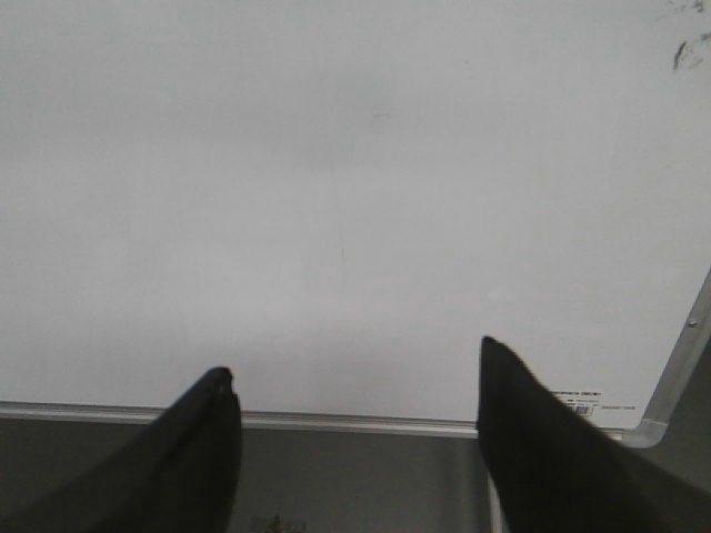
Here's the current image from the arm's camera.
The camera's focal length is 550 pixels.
Which object lies further away from the lens, point 464,347 or point 591,43?
Point 464,347.
Depth to point 122,34, please.
Around 285 mm.
Tell me how far it is between point 262,60 and point 122,34.
Around 72 mm.
